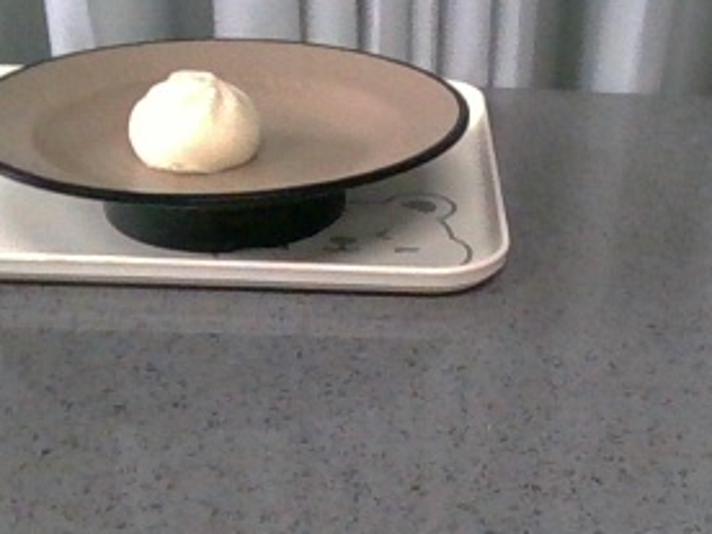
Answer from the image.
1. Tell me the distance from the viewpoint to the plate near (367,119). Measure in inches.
The camera is 20.4 inches from the plate near (367,119).
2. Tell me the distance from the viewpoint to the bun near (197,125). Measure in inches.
The camera is 18.0 inches from the bun near (197,125).
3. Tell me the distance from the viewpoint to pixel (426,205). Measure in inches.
The camera is 19.6 inches from pixel (426,205).
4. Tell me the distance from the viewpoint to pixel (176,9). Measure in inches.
The camera is 28.2 inches from pixel (176,9).
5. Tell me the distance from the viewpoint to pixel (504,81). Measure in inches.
The camera is 27.3 inches from pixel (504,81).
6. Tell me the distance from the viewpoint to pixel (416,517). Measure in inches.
The camera is 11.5 inches from pixel (416,517).
